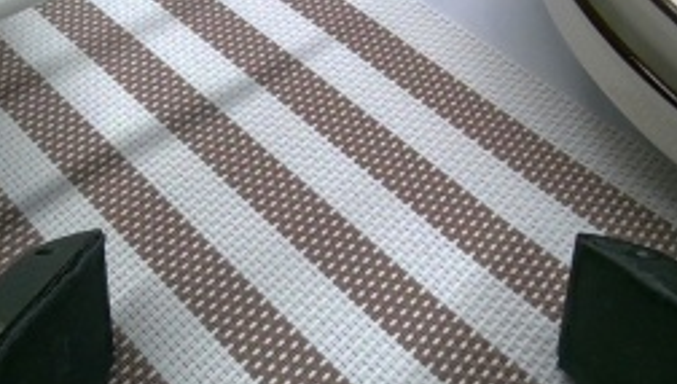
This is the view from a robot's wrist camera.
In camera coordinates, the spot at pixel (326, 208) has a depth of 11.5 cm.
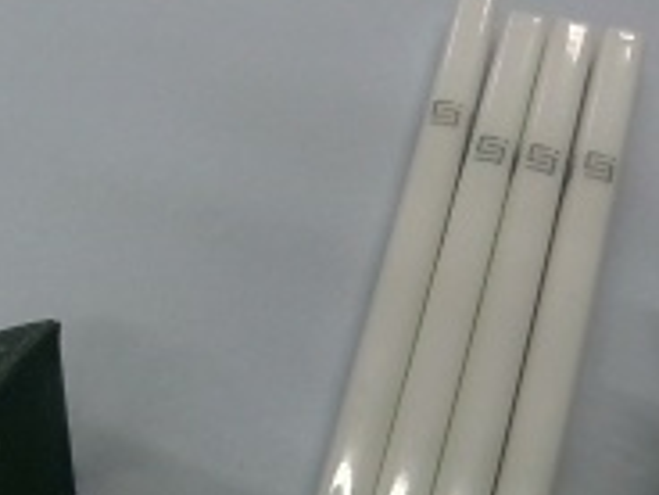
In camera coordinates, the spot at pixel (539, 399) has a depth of 10.1 cm.
